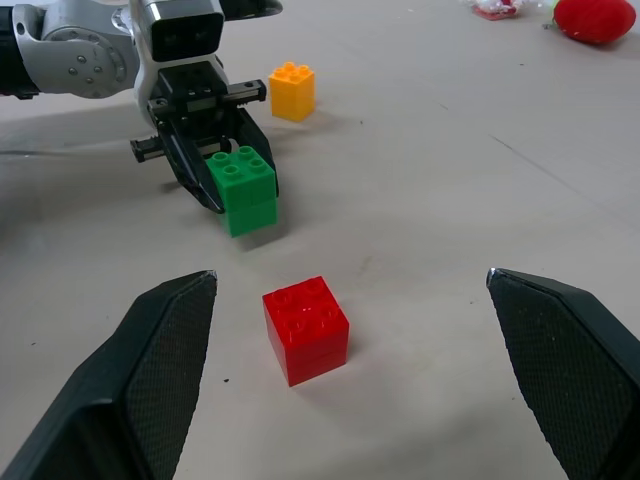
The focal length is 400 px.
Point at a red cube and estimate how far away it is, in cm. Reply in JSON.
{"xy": [307, 324], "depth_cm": 17.4}
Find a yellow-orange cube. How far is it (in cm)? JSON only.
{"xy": [292, 82], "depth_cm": 34.0}
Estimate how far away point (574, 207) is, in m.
0.283
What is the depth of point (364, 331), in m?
0.206
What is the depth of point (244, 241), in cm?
25.2
